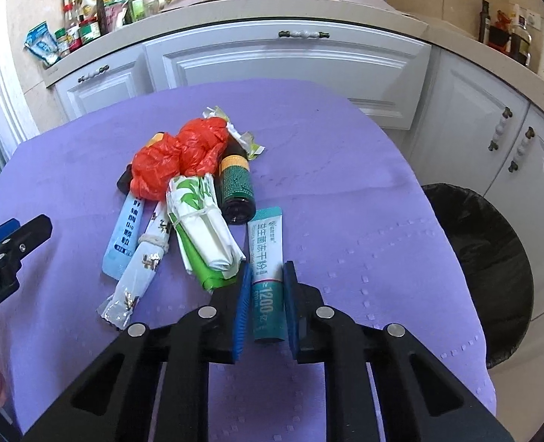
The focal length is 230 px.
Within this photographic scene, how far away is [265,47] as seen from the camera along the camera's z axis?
1.415 feet

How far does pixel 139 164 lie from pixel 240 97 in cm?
20.4

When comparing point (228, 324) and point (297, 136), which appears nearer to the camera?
point (228, 324)

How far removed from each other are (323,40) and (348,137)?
15.90 inches

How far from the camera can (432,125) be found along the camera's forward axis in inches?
21.44

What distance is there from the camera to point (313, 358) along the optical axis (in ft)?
0.220

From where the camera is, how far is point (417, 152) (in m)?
0.656

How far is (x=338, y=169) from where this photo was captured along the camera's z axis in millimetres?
184

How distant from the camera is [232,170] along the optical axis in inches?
6.21

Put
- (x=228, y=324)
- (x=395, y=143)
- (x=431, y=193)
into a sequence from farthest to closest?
1. (x=395, y=143)
2. (x=431, y=193)
3. (x=228, y=324)

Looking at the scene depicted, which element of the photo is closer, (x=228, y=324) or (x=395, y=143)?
(x=228, y=324)

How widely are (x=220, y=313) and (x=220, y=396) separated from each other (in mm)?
53

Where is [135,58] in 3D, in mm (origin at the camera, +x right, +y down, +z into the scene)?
(-364, -430, 420)

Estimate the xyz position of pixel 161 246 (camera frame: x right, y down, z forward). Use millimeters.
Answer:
(-68, 16, 130)

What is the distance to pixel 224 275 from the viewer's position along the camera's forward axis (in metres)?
0.117

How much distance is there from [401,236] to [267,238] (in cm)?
9.1

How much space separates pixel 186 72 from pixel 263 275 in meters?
0.557

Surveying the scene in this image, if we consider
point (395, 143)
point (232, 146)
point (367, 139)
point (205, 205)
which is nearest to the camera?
point (205, 205)

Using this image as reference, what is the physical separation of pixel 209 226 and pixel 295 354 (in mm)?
81

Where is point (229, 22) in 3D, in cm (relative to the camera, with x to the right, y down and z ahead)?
(-9.8, -46.9, 39.2)

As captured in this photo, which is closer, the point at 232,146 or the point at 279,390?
the point at 279,390

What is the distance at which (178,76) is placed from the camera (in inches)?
18.24

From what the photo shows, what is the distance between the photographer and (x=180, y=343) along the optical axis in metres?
0.060
